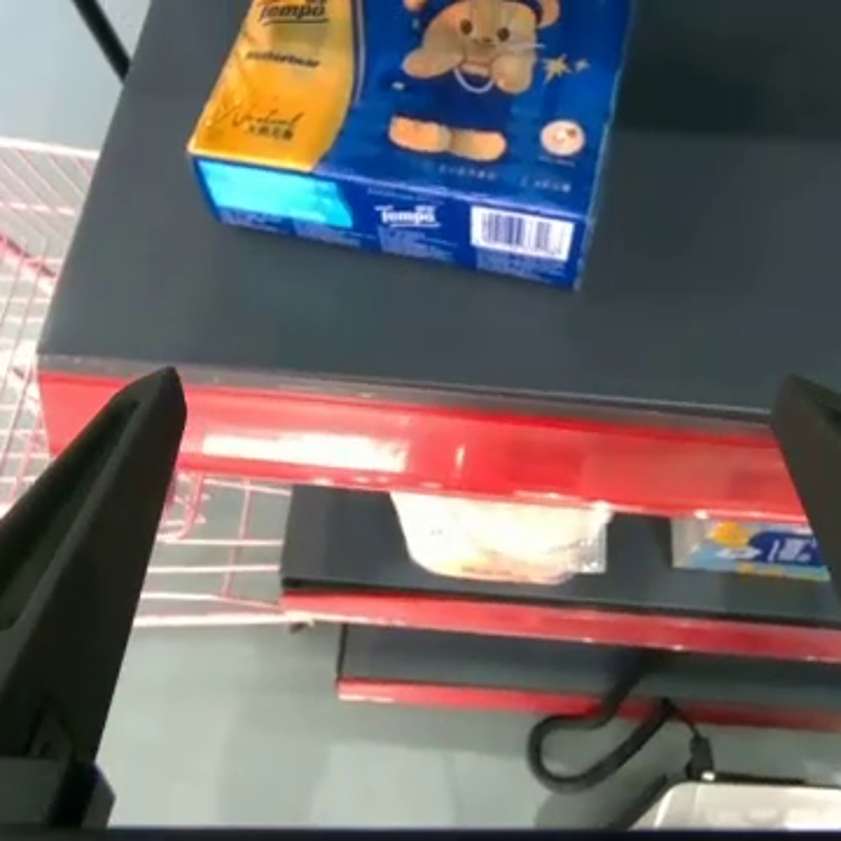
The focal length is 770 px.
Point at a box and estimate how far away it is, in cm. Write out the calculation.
Position in the image: (405, 129)
Edge pixels: (223, 72), (606, 146)
Apparent span = √((606 − 223)² + (146 − 72)²) = 390 px
Physical span ≈ 15.8 cm
Depth = focal length × physical span / apparent span = 770 × 15.8 / 390 = 31.2 cm
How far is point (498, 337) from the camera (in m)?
0.319
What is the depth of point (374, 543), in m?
0.729
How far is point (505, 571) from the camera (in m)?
0.672
